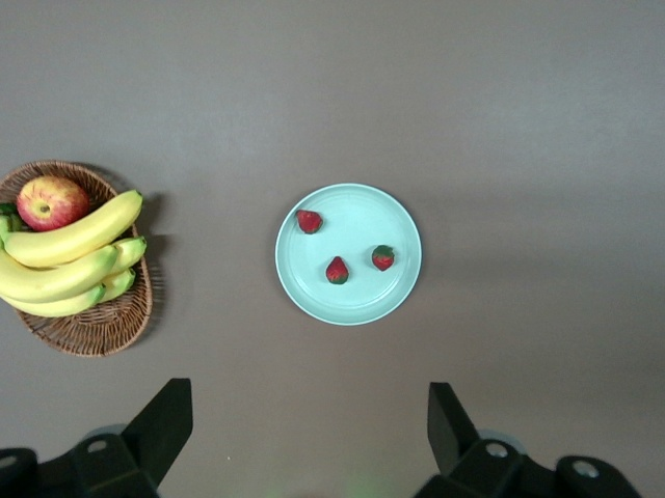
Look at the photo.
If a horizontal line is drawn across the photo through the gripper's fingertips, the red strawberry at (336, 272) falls above it.
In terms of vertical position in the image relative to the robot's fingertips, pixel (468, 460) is further down.
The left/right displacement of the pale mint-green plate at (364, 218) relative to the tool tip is 4.9 cm to the right.
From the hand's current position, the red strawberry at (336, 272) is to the right.
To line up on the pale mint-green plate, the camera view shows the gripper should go up.
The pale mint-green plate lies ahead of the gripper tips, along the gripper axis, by 40.4 cm.
